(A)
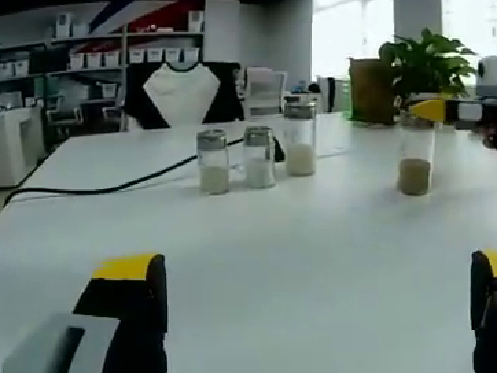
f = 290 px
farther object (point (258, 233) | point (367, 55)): Point (367, 55).
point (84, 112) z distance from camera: 427.9 centimeters.
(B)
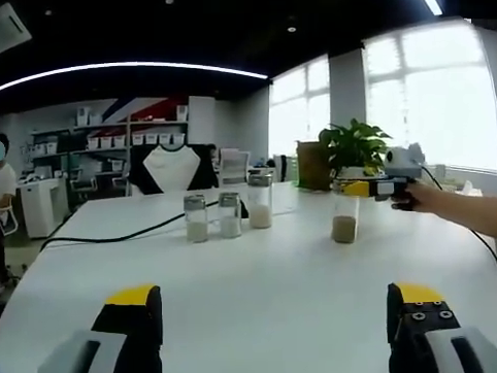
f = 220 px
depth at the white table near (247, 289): 26.1 centimeters.
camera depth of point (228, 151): 314.1 centimeters.
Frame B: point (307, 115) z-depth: 351.5 centimeters.
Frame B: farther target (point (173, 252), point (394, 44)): Point (394, 44).
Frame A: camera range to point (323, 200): 39.5 centimeters.
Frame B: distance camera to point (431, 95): 161.0 centimeters.
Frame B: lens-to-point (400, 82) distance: 193.8 centimeters.
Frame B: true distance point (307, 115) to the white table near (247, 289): 367.0 centimeters.
